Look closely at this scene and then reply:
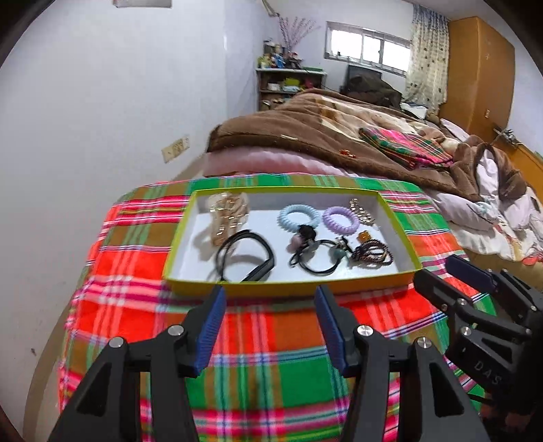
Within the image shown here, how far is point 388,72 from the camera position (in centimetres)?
174.9

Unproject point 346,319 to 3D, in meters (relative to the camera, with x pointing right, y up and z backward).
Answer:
(0.033, -0.043, -0.082)

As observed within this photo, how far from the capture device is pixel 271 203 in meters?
0.306

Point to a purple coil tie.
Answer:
(341,220)

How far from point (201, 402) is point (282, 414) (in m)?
0.069

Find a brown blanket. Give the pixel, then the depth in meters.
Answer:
(306, 135), 0.542 meters

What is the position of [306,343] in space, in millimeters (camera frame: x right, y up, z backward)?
(32, -111, -168)

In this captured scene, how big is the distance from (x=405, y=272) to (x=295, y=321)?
127 mm

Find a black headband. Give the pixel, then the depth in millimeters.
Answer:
[248,256], 243 millimeters

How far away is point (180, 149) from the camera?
117.8 centimetres

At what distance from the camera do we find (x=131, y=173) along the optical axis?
85.7cm

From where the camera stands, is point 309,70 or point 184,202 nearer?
point 184,202

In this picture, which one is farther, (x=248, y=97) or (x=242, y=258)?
(x=248, y=97)

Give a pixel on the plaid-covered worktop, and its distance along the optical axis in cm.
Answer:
[134,273], 21.3 cm

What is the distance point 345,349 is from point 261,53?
2.629m

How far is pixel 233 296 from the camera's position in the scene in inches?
7.76

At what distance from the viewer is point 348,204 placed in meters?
0.307

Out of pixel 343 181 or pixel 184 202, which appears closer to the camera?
pixel 184 202

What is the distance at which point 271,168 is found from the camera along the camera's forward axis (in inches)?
19.60

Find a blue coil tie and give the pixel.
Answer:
[299,218]

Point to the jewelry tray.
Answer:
(189,235)

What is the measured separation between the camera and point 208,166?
0.564m

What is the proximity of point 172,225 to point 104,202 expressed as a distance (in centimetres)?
76.1
